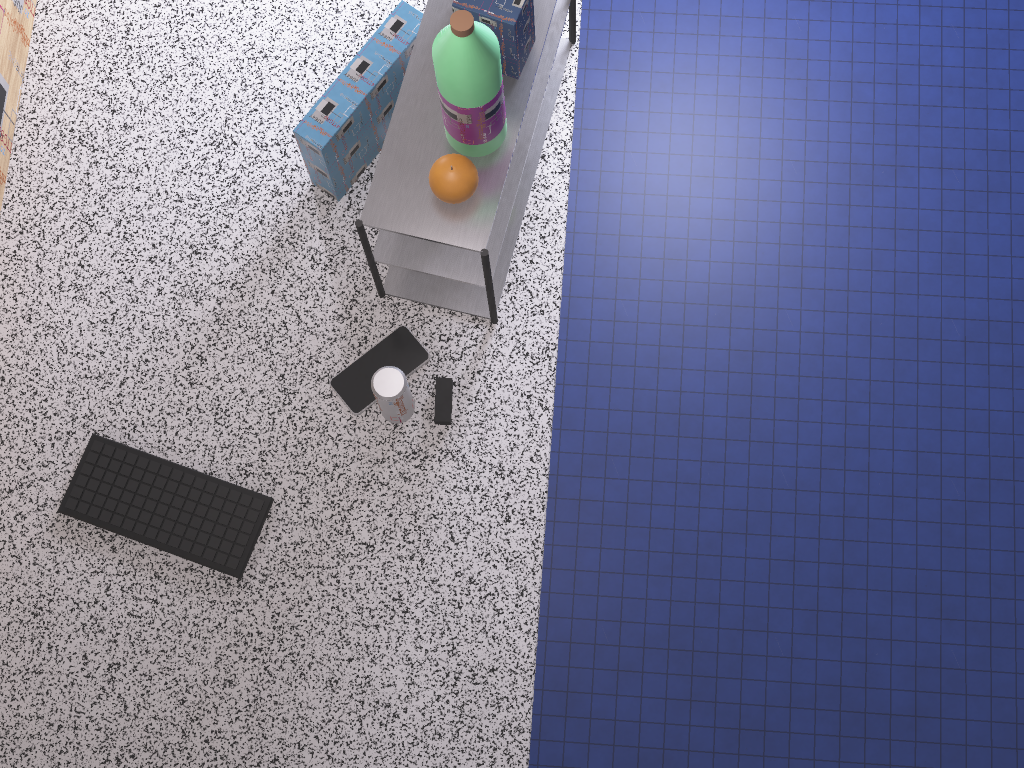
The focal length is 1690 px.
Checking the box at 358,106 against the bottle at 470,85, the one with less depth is the bottle.
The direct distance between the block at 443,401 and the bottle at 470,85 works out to 0.6 m.
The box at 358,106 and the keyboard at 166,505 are 0.7 m apart.
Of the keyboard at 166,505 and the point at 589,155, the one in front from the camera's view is the keyboard at 166,505.
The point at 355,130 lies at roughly 2.6 m from the camera.
